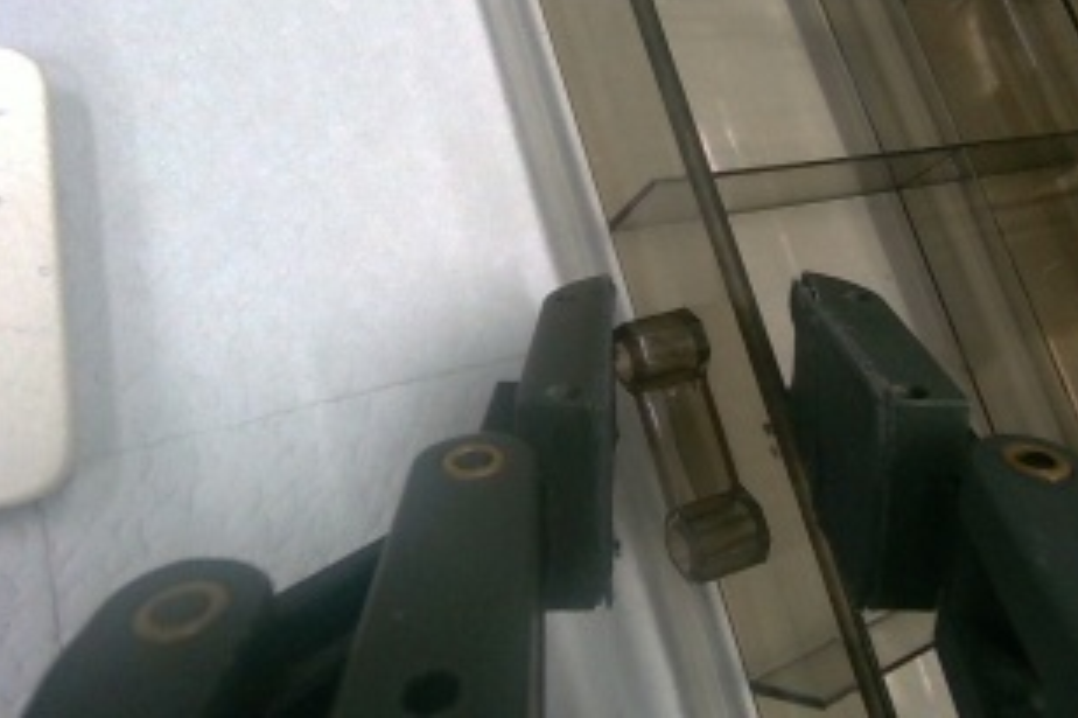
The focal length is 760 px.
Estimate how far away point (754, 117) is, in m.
0.15
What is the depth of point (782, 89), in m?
0.15
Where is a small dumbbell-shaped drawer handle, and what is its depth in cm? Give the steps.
Position in the image: (687, 443)
Opposite edges: (646, 316), (729, 573)
Apparent span = √((729 - 646)² + (573 - 316)²) = 270 px
Actual span ≈ 3.1 cm
Depth = focal length × actual span / apparent span = 760 × 3.1 / 270 = 8.7 cm
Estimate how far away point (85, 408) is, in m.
0.09
